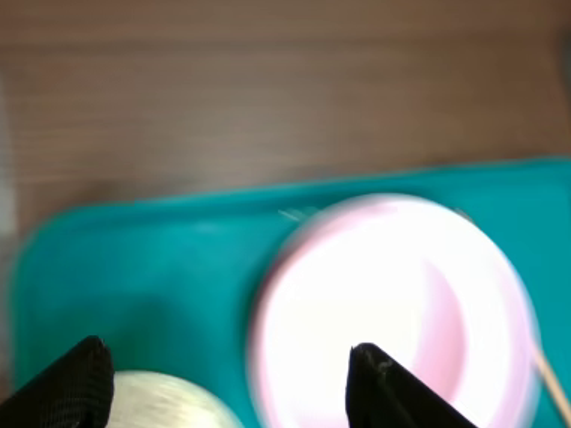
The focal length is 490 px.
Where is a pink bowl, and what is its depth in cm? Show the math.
Position in the image: (395, 279)
Edge pixels: (253, 330), (534, 318)
Span in pixels = √((534 - 253)² + (330 - 318)²) = 281 px
True span ≈ 18.2 cm
Depth = focal length · true span / span in pixels = 490 · 18.2 / 281 = 31.7 cm
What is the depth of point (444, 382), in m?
0.273
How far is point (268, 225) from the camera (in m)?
0.311
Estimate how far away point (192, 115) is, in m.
0.312
